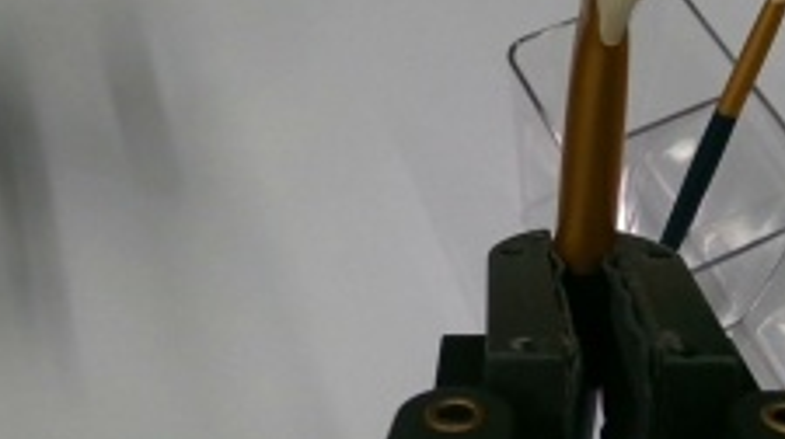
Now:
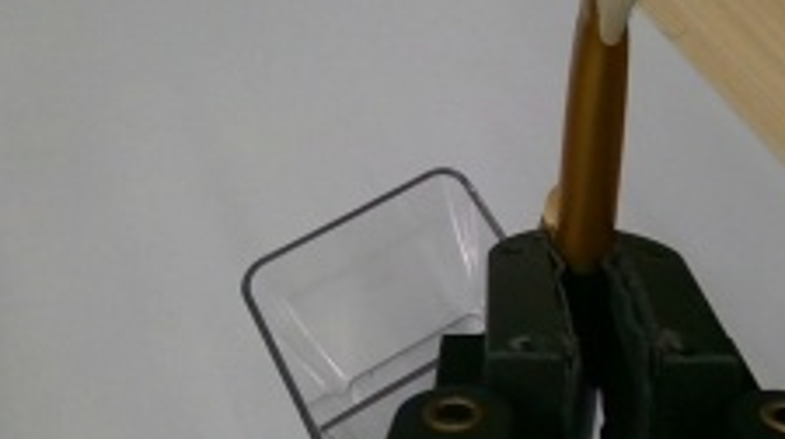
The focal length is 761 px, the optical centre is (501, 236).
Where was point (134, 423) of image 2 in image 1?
[349, 223]
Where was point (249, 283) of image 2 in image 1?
[513, 56]
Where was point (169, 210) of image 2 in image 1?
[378, 64]
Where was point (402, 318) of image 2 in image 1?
hidden
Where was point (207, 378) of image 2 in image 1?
[411, 194]
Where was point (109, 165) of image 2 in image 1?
[327, 26]
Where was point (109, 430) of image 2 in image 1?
[329, 226]
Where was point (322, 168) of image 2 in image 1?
[509, 41]
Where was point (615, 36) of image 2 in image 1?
on the gripper
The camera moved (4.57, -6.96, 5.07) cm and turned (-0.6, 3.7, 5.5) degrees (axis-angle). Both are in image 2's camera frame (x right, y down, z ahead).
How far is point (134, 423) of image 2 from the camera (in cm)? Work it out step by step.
Same point in image 1: (349, 223)
Lens distortion: small
Without the rotation = (349, 223) rotated by (0.6, -3.7, -5.5) degrees = (296, 232)
Shift in y = 232 - 423 = -191 px
Pixels from centre = 232 - 236 = -4 px
Depth = (focal length · move down - pixels from centre · move ahead) / shift = (761 · (-6.96) - (-4) · 5.07) / (-191) = (-5296.56 - (-20.28)) / (-191) = -5276.28 / (-191) = 27.6 cm
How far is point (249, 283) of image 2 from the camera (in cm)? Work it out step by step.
Same point in image 1: (513, 56)
Lens distortion: small
Without the rotation = (513, 56) rotated by (0.6, -3.7, -5.5) degrees = (446, 49)
Shift in y = 49 - 283 = -234 px
Pixels from centre = 49 - 236 = -187 px
Depth = (focal length · move down - pixels from centre · move ahead) / shift = (761 · (-6.96) - (-187) · 5.07) / (-234) = (-5296.56 - (-948.09)) / (-234) = -4348.47 / (-234) = 18.6 cm
